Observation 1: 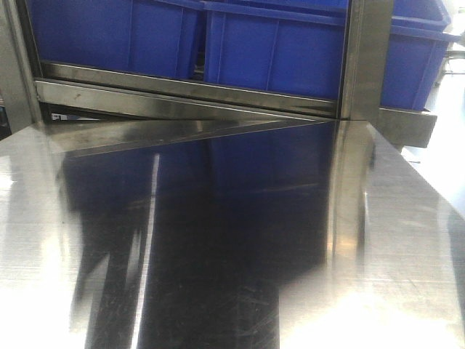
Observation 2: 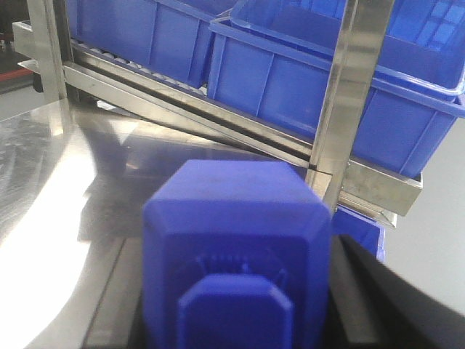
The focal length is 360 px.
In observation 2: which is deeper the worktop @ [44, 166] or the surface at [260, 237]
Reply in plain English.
The worktop @ [44, 166], it's more distant.

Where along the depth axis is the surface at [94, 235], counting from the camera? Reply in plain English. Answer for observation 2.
It's roughly 448 mm from the lens.

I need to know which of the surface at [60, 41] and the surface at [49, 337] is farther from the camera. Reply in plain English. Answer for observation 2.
Farther: the surface at [60, 41]

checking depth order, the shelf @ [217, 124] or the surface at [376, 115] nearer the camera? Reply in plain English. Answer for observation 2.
The surface at [376, 115], it seems.

